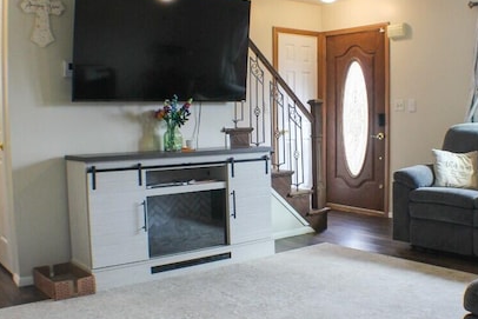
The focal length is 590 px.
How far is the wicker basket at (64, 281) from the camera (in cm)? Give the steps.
Opposite edges: (34, 286), (94, 276)
Physical size ~ 37.5 cm
Size in pixels = sqrt((94 - 34)**2 + (286 - 276)**2) = 61 px
Distance = focal length * physical size / size in pixels = 590 * 37.5 / 61 = 362.7 cm
